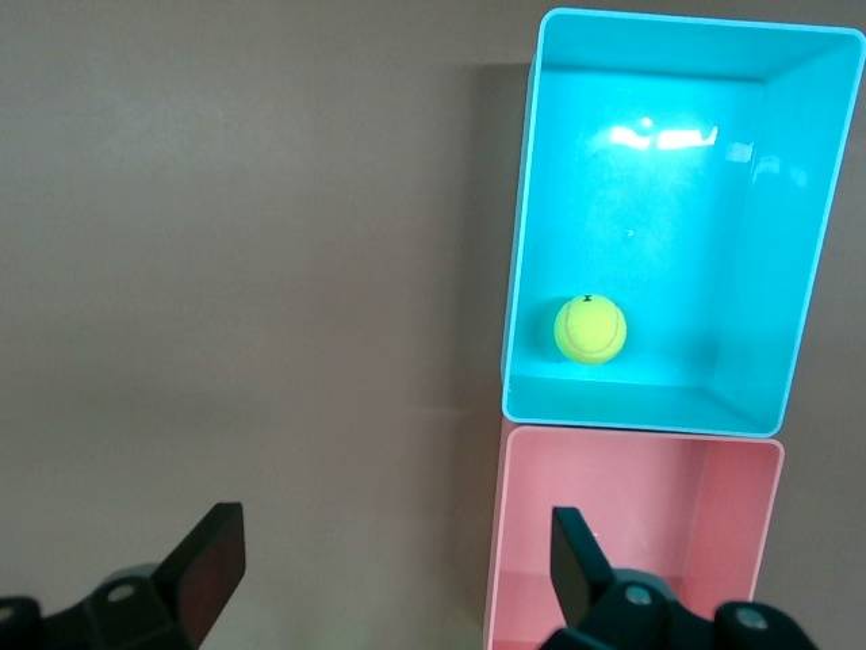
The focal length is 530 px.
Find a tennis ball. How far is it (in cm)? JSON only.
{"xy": [590, 331], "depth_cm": 46.7}
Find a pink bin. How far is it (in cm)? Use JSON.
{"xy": [521, 543], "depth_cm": 57.8}
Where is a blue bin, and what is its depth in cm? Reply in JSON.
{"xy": [797, 230], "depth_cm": 43.3}
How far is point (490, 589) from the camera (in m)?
0.519
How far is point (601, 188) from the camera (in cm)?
50.0
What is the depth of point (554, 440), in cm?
55.1
